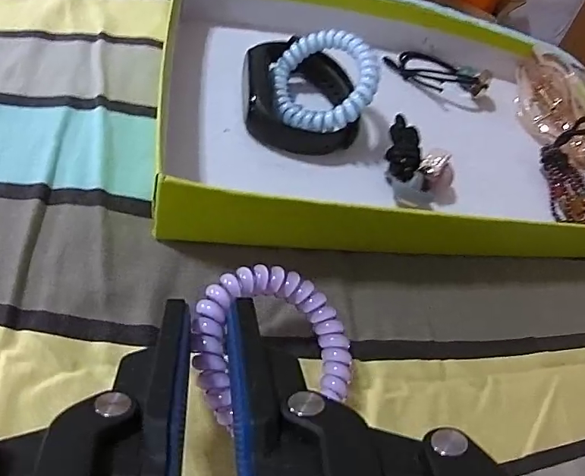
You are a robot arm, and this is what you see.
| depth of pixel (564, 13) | 45.7 inches |
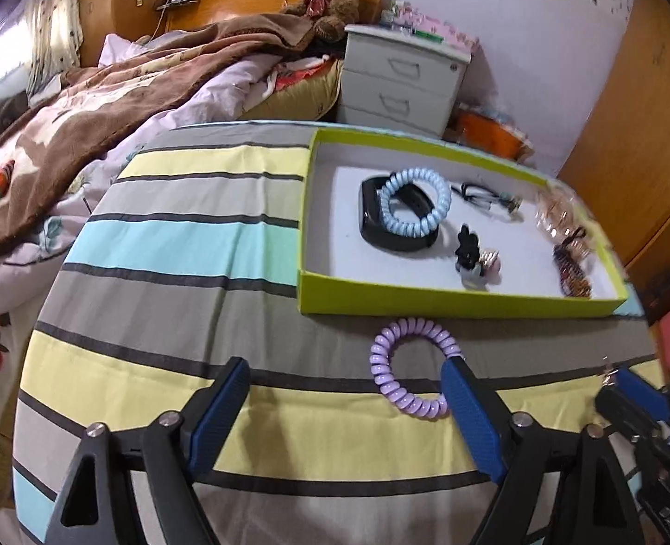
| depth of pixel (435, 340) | 5.7 inches |
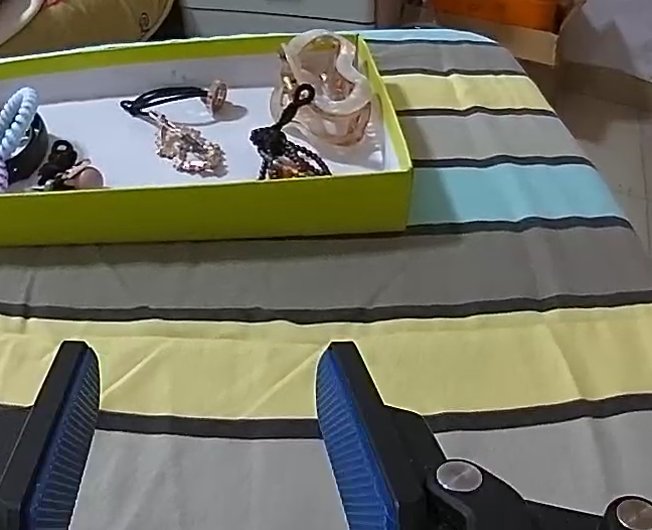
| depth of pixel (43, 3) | 33.3 inches |
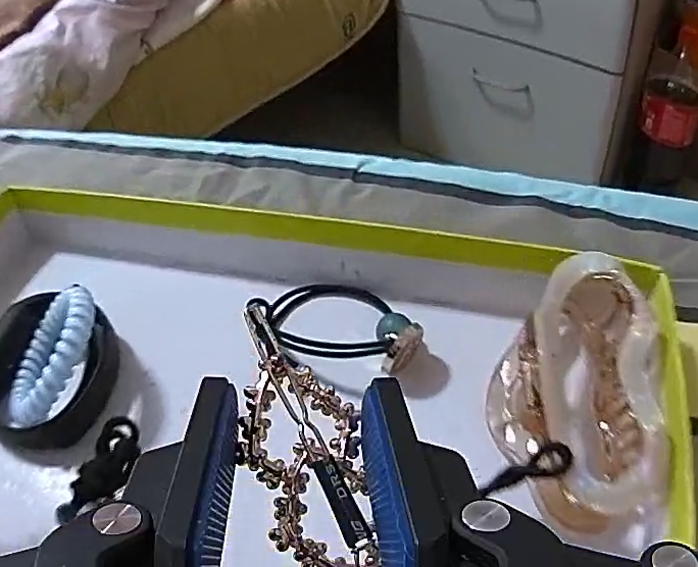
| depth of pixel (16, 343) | 8.5 inches |
